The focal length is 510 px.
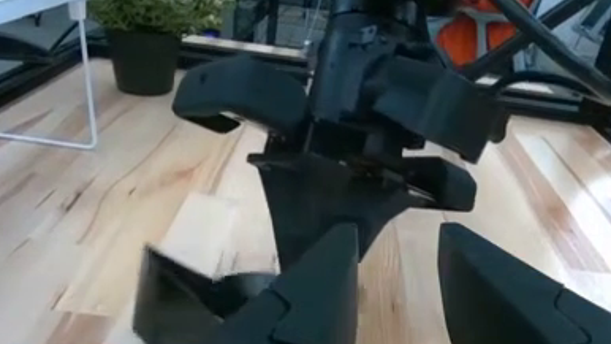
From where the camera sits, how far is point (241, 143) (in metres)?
0.54

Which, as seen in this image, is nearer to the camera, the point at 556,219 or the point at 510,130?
the point at 556,219

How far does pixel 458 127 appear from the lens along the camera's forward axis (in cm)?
23.1

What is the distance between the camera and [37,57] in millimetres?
643

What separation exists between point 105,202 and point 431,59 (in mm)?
285

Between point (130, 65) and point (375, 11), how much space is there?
416mm

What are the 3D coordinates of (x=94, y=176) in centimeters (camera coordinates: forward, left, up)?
(45.1, 17.7, -0.4)

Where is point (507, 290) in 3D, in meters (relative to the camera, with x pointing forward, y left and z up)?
(0.072, -0.029, -0.017)

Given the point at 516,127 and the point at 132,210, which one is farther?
the point at 516,127

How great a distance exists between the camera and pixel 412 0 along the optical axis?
0.26 metres

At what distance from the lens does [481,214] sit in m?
0.46

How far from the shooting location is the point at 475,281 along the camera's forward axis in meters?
0.08

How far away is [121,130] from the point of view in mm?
536

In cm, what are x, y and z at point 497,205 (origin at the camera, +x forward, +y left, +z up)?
(47.8, -18.5, -3.2)

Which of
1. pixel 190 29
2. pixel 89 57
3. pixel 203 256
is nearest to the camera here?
pixel 203 256

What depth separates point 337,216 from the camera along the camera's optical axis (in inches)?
10.44

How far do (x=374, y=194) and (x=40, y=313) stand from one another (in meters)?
0.20

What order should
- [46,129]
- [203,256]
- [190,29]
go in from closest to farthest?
[203,256] < [46,129] < [190,29]

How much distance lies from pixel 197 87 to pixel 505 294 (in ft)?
0.64

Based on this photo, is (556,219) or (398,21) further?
(556,219)

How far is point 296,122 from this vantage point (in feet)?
0.85

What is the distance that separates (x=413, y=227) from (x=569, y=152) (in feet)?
1.01
